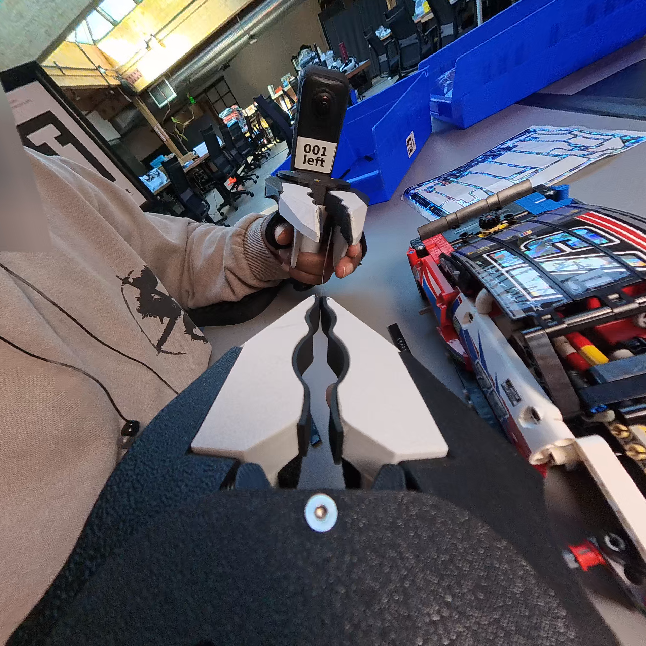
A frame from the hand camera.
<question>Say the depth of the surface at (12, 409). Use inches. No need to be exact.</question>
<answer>7in.</answer>
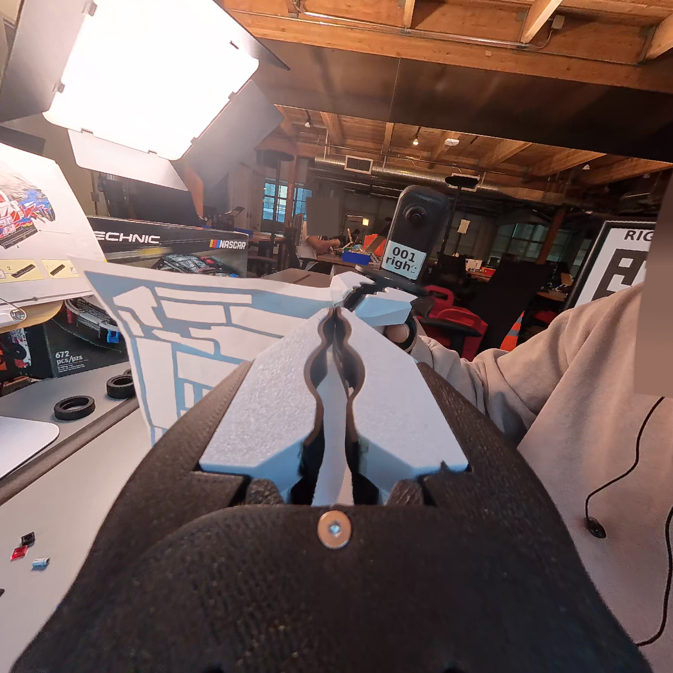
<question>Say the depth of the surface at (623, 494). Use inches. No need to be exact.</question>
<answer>10in.</answer>
